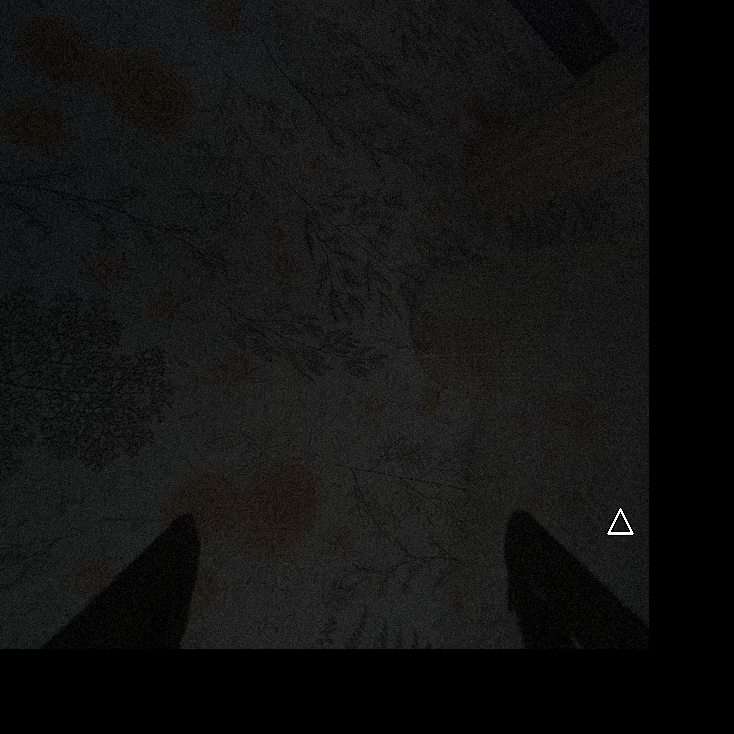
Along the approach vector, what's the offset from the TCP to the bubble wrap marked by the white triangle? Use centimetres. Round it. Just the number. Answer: 17
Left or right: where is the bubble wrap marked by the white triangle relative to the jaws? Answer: right
